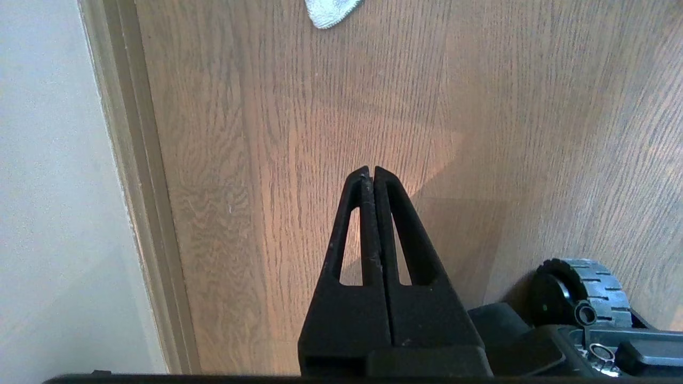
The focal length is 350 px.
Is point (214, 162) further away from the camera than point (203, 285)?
no
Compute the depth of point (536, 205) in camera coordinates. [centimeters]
about 51.0 cm
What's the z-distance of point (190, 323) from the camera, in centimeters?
about 60.0 cm
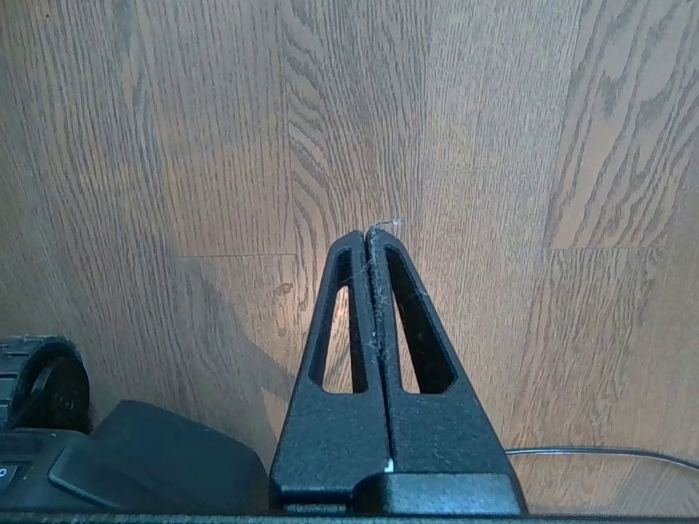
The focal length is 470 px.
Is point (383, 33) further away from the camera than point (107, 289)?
no
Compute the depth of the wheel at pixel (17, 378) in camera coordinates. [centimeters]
about 41.6 cm
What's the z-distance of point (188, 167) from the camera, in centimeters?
about 44.2 cm
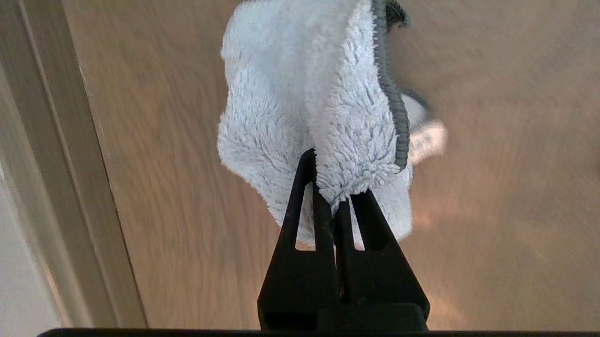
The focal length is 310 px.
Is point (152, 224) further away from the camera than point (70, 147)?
yes
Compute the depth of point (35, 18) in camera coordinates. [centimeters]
about 20.9 cm
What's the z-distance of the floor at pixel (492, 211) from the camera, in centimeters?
about 23.7 cm
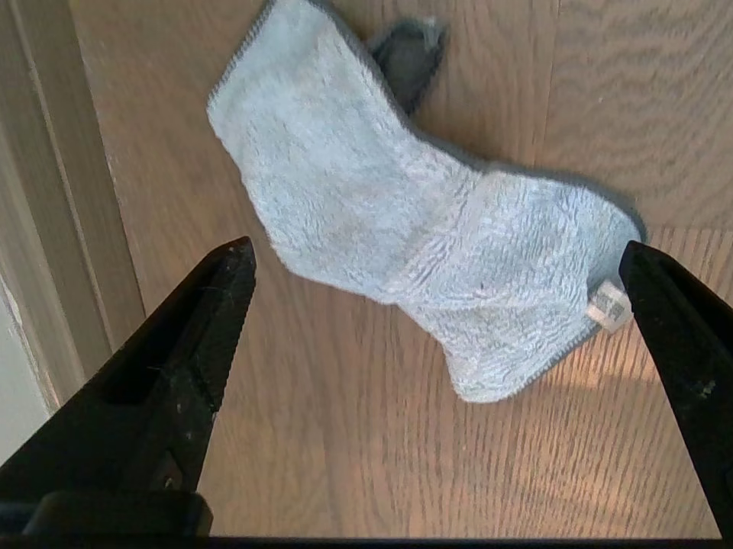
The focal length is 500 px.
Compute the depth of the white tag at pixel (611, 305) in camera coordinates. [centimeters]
about 24.0 cm
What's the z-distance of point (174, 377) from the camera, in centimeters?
about 7.8 cm
